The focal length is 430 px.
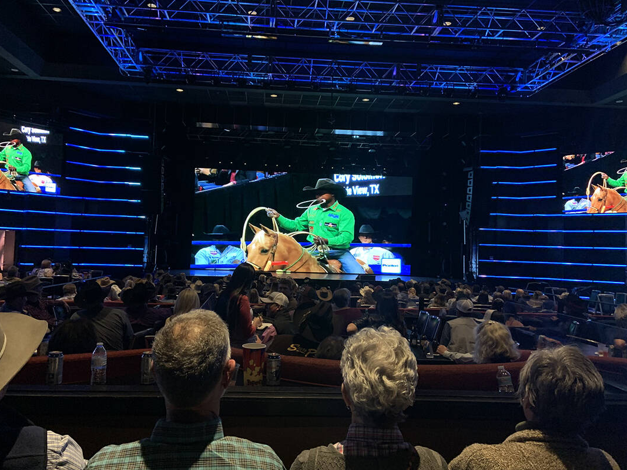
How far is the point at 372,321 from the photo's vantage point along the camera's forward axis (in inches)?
153

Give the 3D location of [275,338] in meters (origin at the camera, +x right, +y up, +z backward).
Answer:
(-0.31, -0.83, -3.45)

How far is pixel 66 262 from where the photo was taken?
11587 millimetres

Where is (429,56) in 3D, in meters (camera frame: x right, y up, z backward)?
(3.05, 4.72, -11.51)

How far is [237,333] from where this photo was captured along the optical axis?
133 inches

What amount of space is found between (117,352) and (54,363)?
0.39 metres

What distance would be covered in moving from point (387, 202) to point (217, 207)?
585cm

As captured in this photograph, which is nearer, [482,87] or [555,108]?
[482,87]

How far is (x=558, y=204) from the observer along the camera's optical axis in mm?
13333

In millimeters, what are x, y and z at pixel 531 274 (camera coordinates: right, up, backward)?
(6745, -1212, -13623)

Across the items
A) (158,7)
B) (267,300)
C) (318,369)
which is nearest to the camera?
(318,369)

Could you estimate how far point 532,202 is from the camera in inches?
548

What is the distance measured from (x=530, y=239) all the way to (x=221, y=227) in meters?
9.89

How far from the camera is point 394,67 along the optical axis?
10.1 metres

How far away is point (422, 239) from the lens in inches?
577

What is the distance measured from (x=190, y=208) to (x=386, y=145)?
673 cm

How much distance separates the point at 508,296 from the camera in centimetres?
810

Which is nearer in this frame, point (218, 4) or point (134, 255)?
point (218, 4)

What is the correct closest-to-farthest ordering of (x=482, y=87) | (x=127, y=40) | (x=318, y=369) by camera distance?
(x=318, y=369) → (x=127, y=40) → (x=482, y=87)

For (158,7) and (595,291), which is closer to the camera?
(158,7)

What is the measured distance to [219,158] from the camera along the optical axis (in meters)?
14.3

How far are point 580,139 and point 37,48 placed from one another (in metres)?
15.2

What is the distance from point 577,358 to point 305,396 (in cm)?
114
